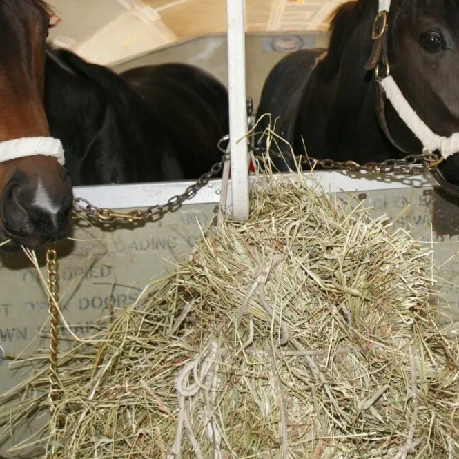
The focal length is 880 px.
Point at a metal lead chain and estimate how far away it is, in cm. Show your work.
Position in the image: (53, 326)
Endpoints: (52, 243), (54, 409)
Span in pixels = √((54 - 52)² + (409 - 243)²) = 166 px
Physical span ≈ 27.0 cm
Distance = focal length × physical span / span in pixels = 880 × 27.0 / 166 = 143.1 cm
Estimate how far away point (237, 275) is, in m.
1.273
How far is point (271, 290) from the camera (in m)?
1.253
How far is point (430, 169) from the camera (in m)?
1.591
